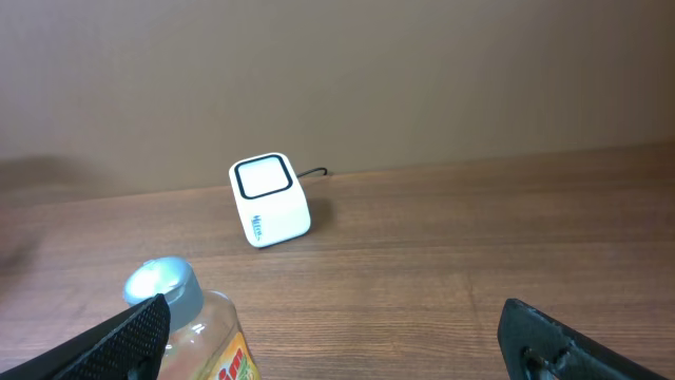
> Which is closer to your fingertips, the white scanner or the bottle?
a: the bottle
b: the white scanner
a
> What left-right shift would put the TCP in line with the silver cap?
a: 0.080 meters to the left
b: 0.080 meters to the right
a
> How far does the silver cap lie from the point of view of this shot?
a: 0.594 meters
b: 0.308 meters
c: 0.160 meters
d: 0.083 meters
c
